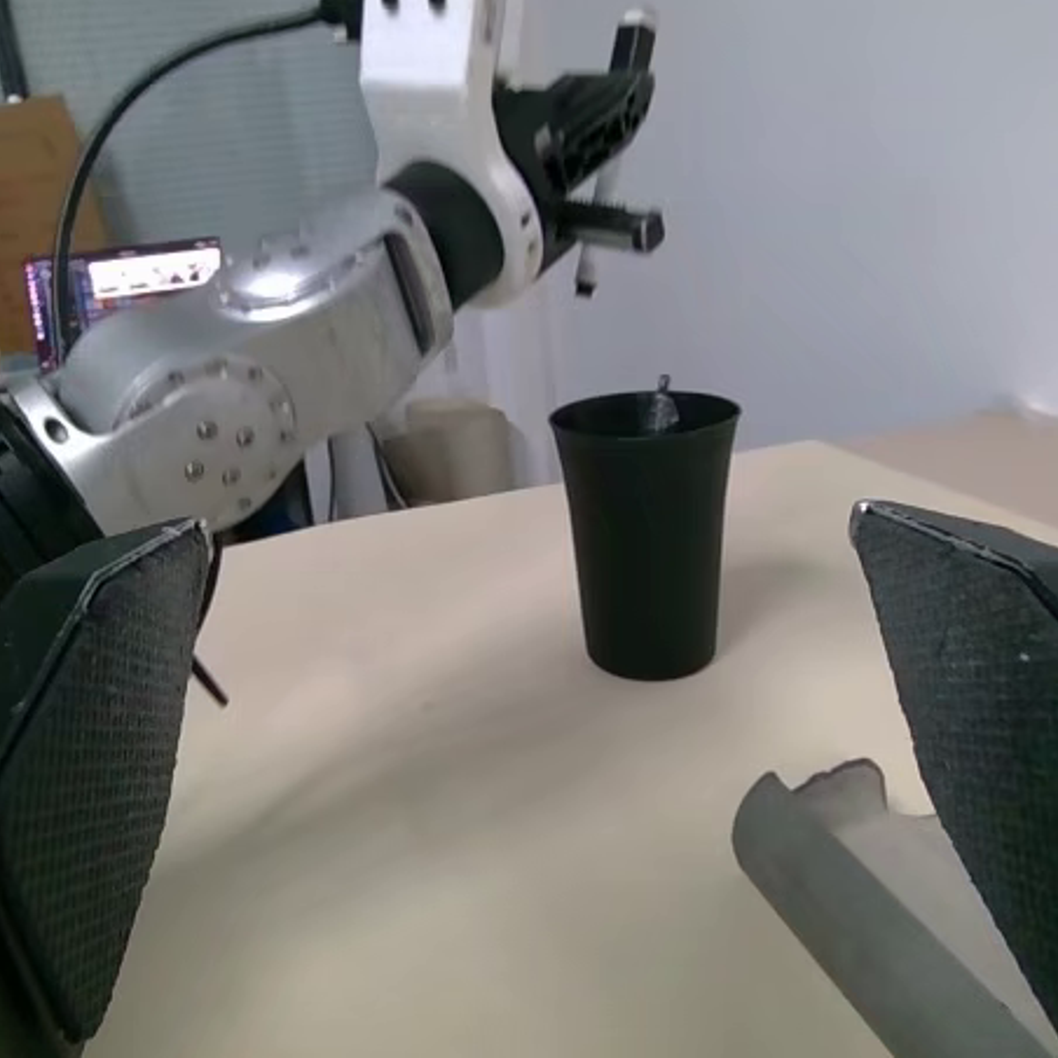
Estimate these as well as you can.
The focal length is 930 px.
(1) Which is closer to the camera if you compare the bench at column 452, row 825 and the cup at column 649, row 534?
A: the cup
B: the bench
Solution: B: the bench
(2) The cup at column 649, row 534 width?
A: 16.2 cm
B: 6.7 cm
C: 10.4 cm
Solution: B: 6.7 cm
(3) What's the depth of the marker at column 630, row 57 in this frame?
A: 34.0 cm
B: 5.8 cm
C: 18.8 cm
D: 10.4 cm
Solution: A: 34.0 cm
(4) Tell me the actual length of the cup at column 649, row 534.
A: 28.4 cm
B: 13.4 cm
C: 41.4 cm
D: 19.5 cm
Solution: B: 13.4 cm
